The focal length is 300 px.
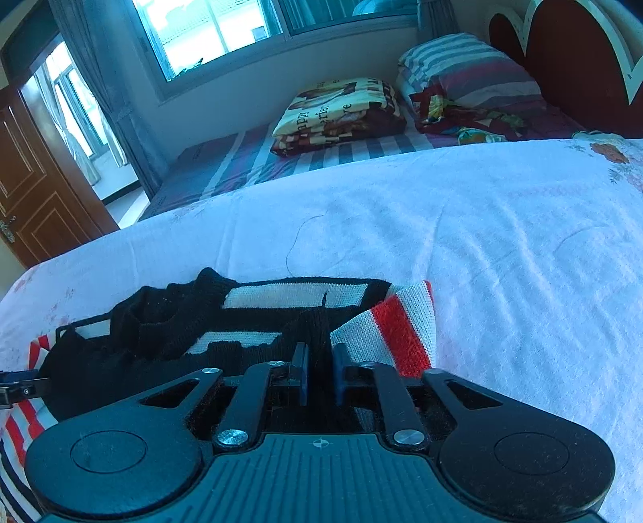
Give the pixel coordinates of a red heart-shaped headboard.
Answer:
(579, 60)

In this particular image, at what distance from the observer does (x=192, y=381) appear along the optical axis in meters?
0.080

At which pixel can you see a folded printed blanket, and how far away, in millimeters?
[342, 113], 956 millimeters

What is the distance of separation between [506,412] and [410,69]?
1488mm

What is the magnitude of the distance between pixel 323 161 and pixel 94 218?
2236 mm

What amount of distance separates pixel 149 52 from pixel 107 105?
418mm

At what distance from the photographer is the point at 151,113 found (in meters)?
1.472

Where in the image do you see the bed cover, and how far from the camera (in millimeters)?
(482, 241), 212 millimeters

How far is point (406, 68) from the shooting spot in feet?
3.766

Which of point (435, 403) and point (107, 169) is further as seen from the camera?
point (107, 169)

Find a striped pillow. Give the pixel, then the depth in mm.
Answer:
(470, 68), 801 mm

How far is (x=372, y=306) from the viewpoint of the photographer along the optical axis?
0.621 feet

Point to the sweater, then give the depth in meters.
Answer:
(161, 334), 0.228 meters

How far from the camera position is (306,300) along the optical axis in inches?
8.28

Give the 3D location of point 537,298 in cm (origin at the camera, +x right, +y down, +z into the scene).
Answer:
(15.0, 1.4, 16.5)

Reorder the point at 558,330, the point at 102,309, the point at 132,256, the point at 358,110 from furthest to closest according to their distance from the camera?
the point at 358,110 > the point at 132,256 > the point at 102,309 > the point at 558,330

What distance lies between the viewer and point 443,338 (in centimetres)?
17.3

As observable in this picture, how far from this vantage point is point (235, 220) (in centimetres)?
33.1

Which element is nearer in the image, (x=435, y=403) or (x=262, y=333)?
(x=435, y=403)

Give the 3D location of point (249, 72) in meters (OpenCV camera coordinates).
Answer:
(-0.389, -1.155, 1.362)

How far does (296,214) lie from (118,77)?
1896 mm

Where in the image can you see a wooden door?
[36,181]

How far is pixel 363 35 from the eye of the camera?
1.210m
